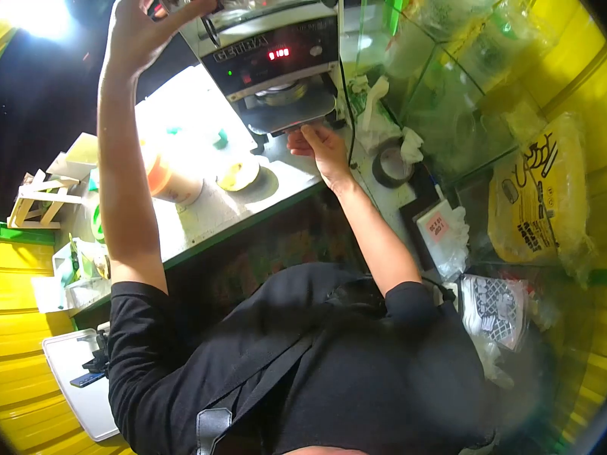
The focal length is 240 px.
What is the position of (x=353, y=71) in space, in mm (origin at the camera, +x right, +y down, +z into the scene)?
(155, -467, 579)

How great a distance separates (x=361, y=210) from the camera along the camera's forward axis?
0.423 m

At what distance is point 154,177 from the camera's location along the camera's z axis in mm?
387

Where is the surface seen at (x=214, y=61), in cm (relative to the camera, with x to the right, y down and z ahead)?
(-12.3, -23.2, 24.9)

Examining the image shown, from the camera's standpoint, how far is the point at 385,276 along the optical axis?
404 millimetres

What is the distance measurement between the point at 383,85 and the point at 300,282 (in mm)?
409

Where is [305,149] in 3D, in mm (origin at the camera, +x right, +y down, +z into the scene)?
(5, -155, 449)

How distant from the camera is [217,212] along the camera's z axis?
0.572 meters

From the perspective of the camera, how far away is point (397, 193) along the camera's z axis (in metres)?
0.537

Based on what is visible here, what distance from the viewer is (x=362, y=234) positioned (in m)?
0.433

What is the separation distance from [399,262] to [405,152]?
0.847ft

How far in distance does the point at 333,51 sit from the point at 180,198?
1.535 feet

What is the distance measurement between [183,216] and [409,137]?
2.026ft

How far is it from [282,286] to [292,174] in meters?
0.294

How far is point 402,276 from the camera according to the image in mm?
384

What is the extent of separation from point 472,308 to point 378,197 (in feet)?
1.281

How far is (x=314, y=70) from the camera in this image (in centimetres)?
32.9

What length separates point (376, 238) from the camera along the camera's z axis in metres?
0.414
